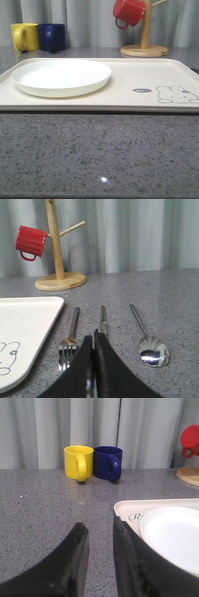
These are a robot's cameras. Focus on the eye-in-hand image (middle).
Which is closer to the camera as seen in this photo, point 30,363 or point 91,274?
point 30,363

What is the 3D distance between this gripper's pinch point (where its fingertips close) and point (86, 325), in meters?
0.24

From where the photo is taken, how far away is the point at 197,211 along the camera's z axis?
1.978ft

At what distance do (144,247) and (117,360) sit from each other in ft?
2.02

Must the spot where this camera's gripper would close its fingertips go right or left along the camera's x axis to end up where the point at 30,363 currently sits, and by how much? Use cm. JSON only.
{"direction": "left", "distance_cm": 8.1}

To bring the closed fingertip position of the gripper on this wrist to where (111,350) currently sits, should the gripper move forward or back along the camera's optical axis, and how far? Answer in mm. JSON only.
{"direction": "back", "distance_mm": 23}

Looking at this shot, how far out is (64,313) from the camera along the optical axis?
0.40m

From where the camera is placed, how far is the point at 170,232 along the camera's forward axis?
64.3 centimetres

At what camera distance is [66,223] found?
2.036 ft

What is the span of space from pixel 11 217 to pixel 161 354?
0.61 metres

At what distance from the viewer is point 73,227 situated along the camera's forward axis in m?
0.56

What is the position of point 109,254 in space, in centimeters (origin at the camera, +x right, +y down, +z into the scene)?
(3.3, -14.0, 65.4)

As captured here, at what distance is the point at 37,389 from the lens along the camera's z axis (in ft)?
0.75

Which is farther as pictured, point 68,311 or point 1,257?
point 1,257

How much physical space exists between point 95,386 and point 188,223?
2.139 ft

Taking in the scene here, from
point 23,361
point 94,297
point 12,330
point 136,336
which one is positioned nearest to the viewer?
point 23,361

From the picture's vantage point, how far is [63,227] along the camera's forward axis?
0.62 m

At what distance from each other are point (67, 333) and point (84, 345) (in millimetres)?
242

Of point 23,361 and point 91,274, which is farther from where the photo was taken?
point 91,274

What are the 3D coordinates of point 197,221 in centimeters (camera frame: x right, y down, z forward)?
(28.9, -22.8, 61.4)

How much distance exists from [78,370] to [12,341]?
27.4 centimetres

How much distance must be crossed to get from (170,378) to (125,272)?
0.46m

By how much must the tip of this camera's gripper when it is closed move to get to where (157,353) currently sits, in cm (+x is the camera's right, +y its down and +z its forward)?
(7.4, 3.9, 14.5)

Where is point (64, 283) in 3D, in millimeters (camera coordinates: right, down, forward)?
(-94, -42, 552)

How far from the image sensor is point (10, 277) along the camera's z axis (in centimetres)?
68.4

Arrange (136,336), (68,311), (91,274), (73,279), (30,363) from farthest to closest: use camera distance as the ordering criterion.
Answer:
1. (91,274)
2. (73,279)
3. (68,311)
4. (136,336)
5. (30,363)

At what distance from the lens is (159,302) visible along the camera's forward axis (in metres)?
0.43
